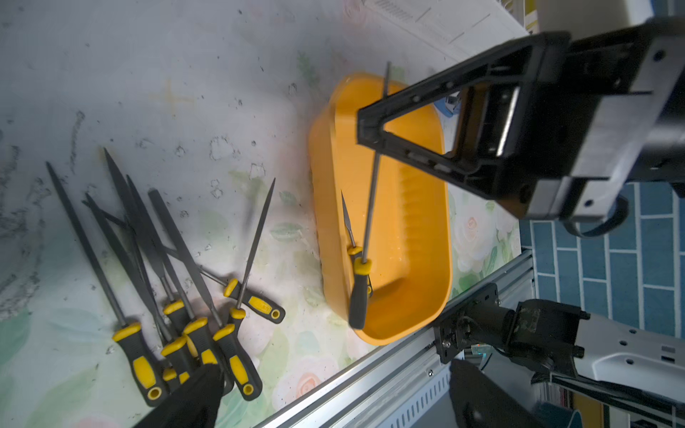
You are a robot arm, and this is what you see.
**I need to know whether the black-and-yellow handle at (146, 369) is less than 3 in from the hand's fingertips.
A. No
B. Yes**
A

